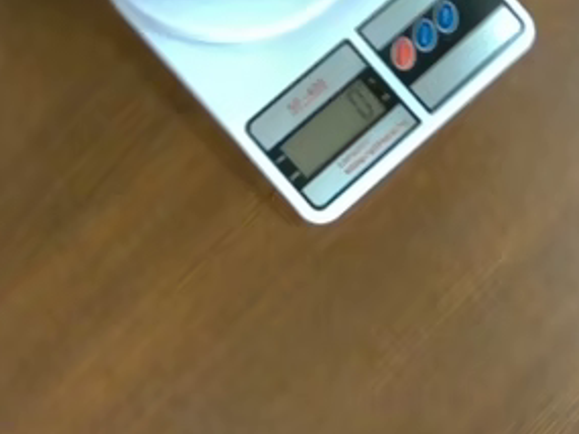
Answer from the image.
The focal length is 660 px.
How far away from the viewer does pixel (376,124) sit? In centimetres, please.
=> 32.0 centimetres
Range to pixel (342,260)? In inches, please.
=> 13.0 inches
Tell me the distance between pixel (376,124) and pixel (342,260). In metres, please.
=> 0.069 metres
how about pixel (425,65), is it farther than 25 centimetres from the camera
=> Yes
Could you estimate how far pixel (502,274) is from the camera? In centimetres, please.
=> 32.5 centimetres
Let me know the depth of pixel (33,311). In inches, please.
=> 13.1 inches
